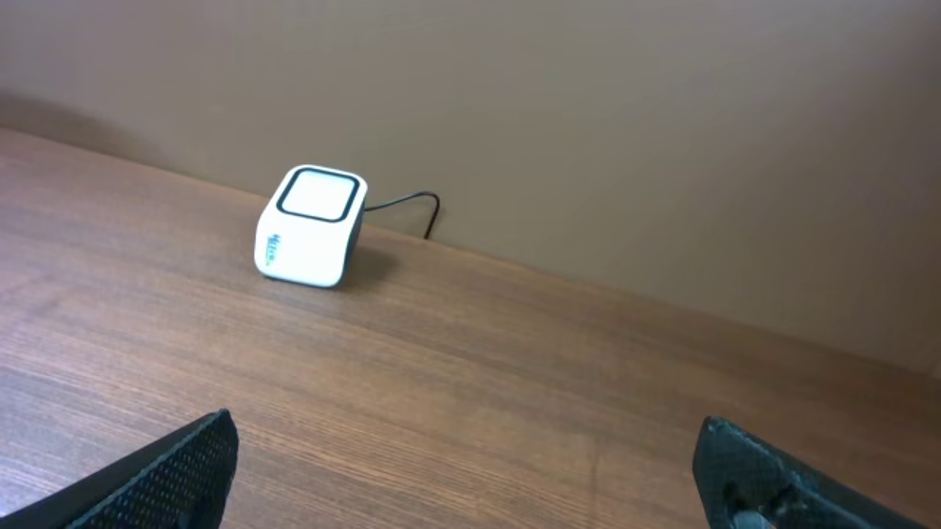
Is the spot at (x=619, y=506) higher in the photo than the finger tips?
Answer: No.
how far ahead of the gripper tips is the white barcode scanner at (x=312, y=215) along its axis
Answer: 37.7 centimetres.
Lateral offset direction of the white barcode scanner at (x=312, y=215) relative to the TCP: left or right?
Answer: Left.
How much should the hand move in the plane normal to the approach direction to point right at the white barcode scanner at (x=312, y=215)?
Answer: 15.5 centimetres left, 8.2 centimetres down.
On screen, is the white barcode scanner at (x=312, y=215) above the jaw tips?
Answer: Yes.
